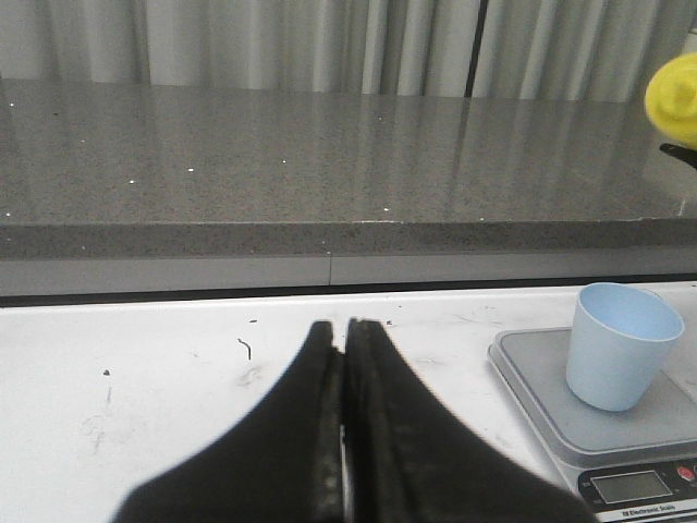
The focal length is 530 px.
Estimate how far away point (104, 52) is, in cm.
106.3
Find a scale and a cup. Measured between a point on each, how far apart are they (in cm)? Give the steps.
Scale: pixel (627, 462), depth ≈ 40.2 cm
Cup: pixel (637, 324), depth ≈ 42.6 cm
Offset in the image plane ≈ 10.1 cm
Depth offset = 42.6 - 40.2 = 2.4 cm
Straight-line distance = √(offset in the image plane² + depth offset²) = √(10.1² + 2.4²) = 10.4 cm
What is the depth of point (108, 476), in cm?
38.9
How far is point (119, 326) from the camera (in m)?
0.54
